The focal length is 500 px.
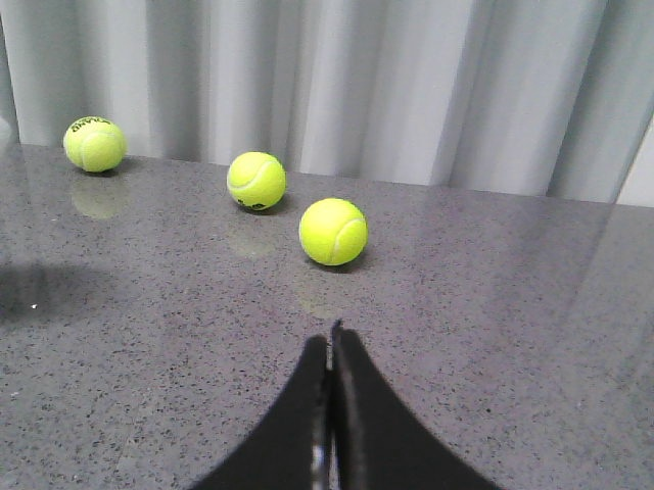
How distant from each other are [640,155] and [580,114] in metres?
0.107

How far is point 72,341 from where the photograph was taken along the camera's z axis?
365 millimetres

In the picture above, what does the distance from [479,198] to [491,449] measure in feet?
1.457

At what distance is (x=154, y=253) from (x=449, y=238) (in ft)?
1.066

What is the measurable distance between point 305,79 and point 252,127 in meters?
0.095

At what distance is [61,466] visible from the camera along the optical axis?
0.281 meters

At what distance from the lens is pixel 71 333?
1.223ft

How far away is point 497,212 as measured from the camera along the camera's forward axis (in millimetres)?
675

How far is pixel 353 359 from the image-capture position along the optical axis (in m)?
0.098

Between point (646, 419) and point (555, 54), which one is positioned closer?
point (646, 419)

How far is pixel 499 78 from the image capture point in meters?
0.681

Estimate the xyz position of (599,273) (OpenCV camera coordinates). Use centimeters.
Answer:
(30.2, 4.4, 55.6)

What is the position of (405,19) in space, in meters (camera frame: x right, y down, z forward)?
(0.103, -0.269, 0.638)

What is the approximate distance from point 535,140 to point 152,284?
1.801 feet

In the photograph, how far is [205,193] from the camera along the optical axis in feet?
2.021

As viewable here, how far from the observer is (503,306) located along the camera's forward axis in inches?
18.63

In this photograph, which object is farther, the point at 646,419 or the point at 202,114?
the point at 202,114

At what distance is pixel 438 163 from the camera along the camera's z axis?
72.1cm

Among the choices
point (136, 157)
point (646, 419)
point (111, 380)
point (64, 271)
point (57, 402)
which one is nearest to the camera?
point (57, 402)

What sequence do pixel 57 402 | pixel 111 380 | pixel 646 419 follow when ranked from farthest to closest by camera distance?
pixel 646 419 > pixel 111 380 > pixel 57 402

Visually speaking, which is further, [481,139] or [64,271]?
[481,139]

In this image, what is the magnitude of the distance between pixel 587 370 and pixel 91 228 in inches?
18.52

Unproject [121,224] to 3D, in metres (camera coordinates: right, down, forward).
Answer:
(-0.209, -0.009, 0.523)
